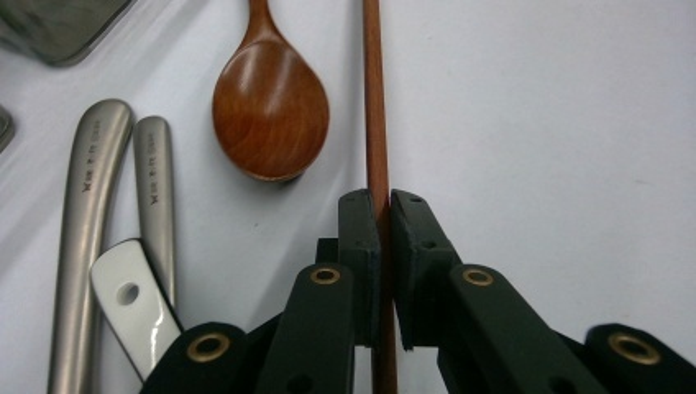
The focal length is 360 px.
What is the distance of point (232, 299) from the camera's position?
115 millimetres

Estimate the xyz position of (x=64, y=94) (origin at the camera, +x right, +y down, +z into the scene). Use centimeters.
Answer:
(-11.3, -4.1, 14.1)

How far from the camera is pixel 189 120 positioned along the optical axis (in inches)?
5.52

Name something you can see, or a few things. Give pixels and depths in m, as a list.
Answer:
- wooden spoon (271, 105): 0.127 m
- brown wooden chopstick (375, 99): 0.113 m
- white handle (130, 296): 0.101 m

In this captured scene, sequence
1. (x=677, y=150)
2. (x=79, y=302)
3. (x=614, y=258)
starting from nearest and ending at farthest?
(x=79, y=302) < (x=614, y=258) < (x=677, y=150)

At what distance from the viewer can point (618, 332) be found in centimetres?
5.7

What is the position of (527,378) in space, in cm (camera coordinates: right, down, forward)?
(2.4, 2.4, 4.7)

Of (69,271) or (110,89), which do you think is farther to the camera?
(110,89)

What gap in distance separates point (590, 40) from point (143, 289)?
216 mm

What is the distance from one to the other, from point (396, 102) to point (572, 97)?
80 mm

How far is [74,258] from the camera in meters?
0.112

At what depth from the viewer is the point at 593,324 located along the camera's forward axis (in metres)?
0.119

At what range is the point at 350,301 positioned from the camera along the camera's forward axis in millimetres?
63

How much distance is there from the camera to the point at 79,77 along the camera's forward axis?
14.5cm

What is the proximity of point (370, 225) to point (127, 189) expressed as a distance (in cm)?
9.5

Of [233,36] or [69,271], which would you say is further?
[233,36]

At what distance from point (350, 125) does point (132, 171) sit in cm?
8.3

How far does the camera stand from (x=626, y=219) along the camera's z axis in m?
0.135
